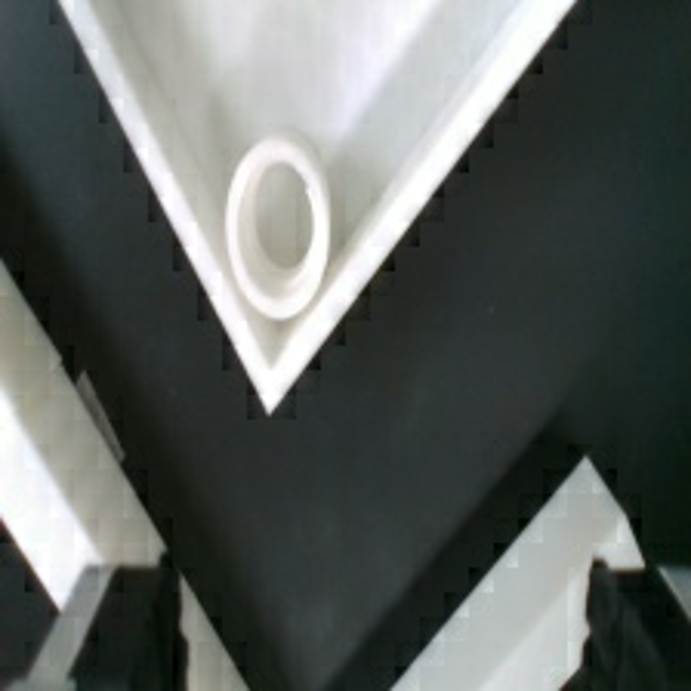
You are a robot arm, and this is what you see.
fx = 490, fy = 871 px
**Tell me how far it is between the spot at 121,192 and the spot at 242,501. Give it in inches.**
3.2 in.

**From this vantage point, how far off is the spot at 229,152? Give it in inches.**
6.9 in.

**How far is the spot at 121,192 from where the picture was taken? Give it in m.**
0.177 m.

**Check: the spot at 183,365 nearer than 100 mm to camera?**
No.

